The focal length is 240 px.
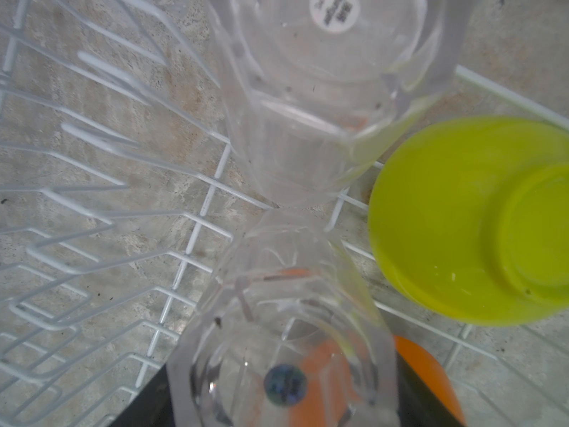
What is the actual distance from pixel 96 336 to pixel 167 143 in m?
0.158

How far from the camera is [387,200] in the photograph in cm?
13.1

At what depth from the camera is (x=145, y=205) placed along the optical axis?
18.1 cm

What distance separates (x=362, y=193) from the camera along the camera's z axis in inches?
6.88

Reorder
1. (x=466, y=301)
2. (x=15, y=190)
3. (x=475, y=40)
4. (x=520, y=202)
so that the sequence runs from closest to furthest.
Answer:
(x=520, y=202)
(x=466, y=301)
(x=475, y=40)
(x=15, y=190)

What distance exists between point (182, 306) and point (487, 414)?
0.256 meters

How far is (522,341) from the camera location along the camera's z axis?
0.600 feet

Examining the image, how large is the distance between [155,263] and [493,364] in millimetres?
273

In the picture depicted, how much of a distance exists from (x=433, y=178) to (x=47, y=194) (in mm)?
259

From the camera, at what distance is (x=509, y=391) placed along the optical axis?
0.188 m

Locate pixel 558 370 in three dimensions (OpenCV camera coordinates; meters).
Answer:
(0.212, 0.113, 0.184)

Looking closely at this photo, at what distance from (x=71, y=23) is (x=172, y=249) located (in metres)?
0.165

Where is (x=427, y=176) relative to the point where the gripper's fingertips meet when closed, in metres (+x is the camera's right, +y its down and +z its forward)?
(0.069, -0.067, 0.019)

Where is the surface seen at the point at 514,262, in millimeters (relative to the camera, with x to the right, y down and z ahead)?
(90, 18, 94)

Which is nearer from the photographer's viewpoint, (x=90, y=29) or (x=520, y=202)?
(x=520, y=202)

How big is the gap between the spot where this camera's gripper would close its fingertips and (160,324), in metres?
0.141

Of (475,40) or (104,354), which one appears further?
(104,354)

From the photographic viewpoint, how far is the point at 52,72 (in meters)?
0.172

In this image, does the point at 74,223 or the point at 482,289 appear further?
the point at 74,223

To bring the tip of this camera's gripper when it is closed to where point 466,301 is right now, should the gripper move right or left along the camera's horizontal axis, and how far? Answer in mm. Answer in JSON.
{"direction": "right", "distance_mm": 86}

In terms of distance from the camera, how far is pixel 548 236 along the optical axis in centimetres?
9.3

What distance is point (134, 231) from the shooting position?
0.183 meters

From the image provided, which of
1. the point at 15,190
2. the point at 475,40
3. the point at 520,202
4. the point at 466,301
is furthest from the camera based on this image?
the point at 15,190

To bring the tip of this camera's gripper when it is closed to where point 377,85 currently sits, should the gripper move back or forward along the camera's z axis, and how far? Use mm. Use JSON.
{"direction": "back", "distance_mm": 35}

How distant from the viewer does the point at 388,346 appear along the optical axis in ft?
0.268

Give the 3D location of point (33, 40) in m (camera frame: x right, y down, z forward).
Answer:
(-0.179, -0.116, 0.171)

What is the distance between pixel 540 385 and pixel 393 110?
0.861 ft
